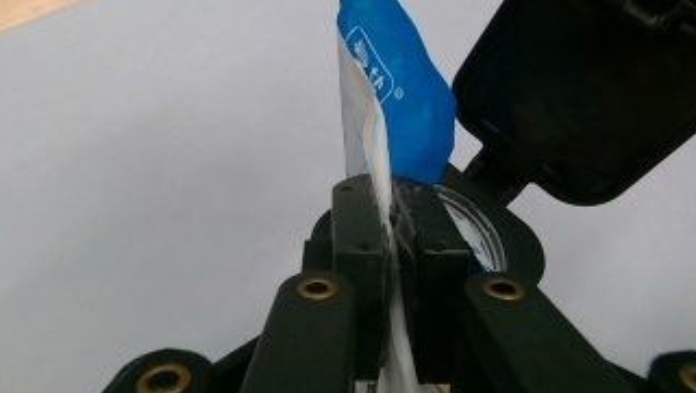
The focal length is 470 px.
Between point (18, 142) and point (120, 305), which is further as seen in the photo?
point (18, 142)

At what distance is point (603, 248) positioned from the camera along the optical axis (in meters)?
0.289

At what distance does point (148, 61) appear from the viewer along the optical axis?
0.958ft

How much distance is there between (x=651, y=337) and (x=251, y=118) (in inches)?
10.29

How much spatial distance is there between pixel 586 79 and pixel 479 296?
116 millimetres

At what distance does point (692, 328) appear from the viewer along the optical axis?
0.274 m

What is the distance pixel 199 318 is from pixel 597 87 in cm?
18.9

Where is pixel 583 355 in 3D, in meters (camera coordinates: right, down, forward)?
(0.030, 0.020, 0.061)

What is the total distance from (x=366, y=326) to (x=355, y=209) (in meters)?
0.027

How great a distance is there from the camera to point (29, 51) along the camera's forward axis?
278mm

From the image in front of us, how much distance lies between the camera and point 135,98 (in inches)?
10.85

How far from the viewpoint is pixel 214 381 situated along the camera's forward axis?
61mm

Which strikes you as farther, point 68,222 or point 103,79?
point 103,79

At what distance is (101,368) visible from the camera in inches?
7.87

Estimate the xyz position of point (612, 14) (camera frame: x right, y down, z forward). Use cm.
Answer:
(8.0, -5.6, 14.7)

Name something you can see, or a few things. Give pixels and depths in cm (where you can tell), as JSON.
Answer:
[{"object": "bag", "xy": [383, 166]}, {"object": "black round tub", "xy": [507, 235], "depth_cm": 18.1}]

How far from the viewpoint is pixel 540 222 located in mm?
290

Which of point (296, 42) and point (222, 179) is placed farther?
point (296, 42)
